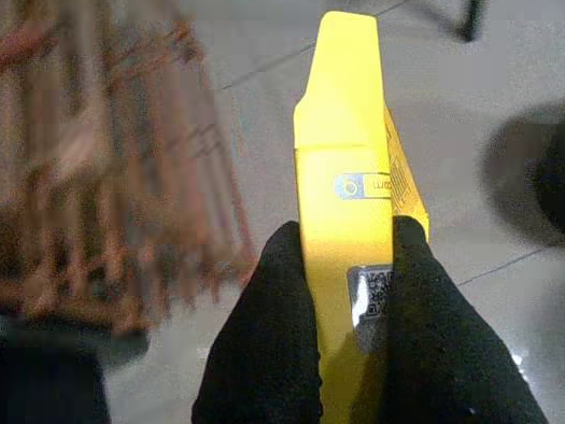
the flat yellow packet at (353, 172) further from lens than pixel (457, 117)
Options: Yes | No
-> No
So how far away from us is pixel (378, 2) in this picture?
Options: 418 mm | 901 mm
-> 901 mm
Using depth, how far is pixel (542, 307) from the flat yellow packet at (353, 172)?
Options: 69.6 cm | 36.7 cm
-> 69.6 cm
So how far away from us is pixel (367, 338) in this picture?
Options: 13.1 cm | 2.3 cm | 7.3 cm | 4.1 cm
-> 7.3 cm
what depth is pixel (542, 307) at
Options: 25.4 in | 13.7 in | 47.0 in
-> 25.4 in
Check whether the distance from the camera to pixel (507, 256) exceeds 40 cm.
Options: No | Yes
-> Yes
